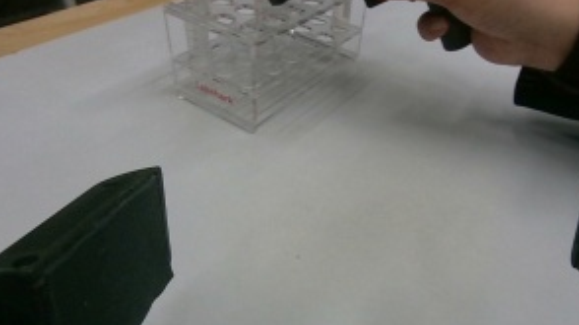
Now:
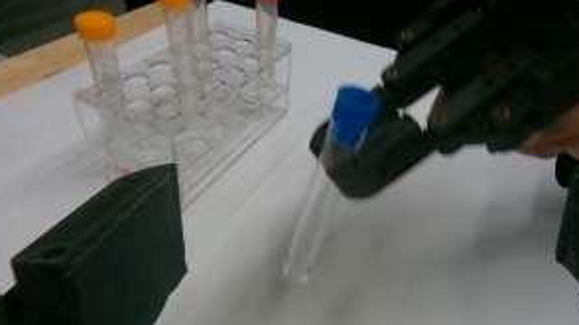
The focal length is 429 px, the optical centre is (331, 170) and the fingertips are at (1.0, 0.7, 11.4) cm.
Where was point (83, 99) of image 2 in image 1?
[172, 12]
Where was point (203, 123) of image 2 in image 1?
[280, 48]
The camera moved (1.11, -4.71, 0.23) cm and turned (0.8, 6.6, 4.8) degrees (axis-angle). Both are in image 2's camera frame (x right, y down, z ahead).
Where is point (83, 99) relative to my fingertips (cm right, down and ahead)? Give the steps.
In image 1: (172, 12)
Lens distortion: small
Corrected for the turn = (172, 12) rotated by (-0.8, -6.6, -4.8) degrees = (101, 27)
Parallax in y = 27 - 99 = -72 px
Pixels from centre = 27 - 170 = -143 px
Depth = (focal length · move down - pixels from centre · move ahead) / parallax = (429 · (-4.71) - (-143) · 0.23) / (-72) = (-2020.59 - (-32.89)) / (-72) = -1987.7 / (-72) = 27.6 cm
Right of the camera = (x - centre x) · depth / focal length = (83 - 331) · 27.6 / 429 = -16.0 cm
Down from the camera = (y - centre y) · depth / focal length = (99 - 170) · 27.6 / 429 = -4.6 cm
Offset = (right, down, depth) - fingertips = (-16.0, -4.6, 27.6) - (1.0, 0.7, 11.4) = (-17.0, -5.3, 16.2) cm
Is that point where the fingertips would close? no
